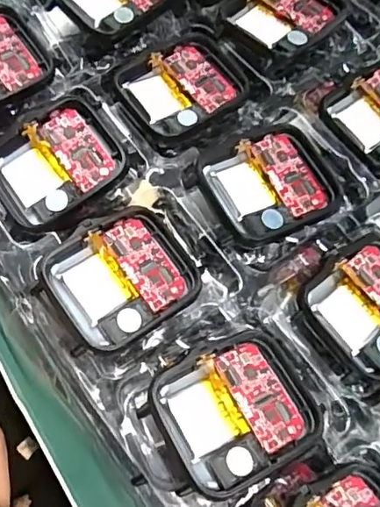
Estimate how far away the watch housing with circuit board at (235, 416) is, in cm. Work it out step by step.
Endpoints: (173, 448), (298, 376)
Physical size ≈ 4.1 cm
Size in pixels = √((298 − 173)² + (448 − 376)²) = 144 px
Focal length ≈ 510 px
Distance = focal length × physical size / size in pixels = 510 × 4.1 / 144 = 14.5 cm
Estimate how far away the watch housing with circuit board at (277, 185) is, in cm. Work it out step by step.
Endpoints: (213, 208), (320, 158)
Physical size ≈ 4.0 cm
Size in pixels = √((320 − 213)² + (208 − 158)²) = 118 px
Distance = focal length × physical size / size in pixels = 510 × 4.0 / 118 = 17.3 cm
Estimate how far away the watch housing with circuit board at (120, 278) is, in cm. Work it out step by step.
Endpoints: (62, 314), (176, 239)
Physical size ≈ 4.2 cm
Size in pixels = √((176 − 62)² + (314 − 239)²) = 136 px
Distance = focal length × physical size / size in pixels = 510 × 4.2 / 136 = 15.8 cm
